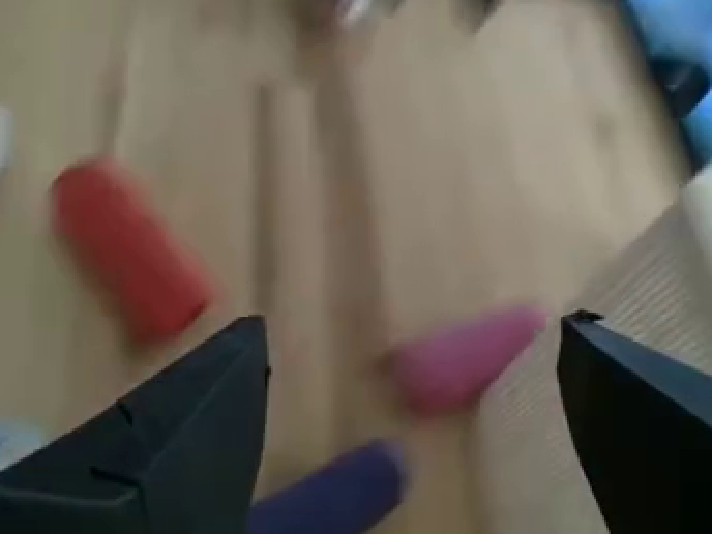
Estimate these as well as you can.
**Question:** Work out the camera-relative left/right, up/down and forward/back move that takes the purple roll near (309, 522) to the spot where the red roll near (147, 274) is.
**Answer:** left 8.7 cm, then up 11.3 cm, then forward 3.7 cm

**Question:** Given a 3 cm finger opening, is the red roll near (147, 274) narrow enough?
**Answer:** nope

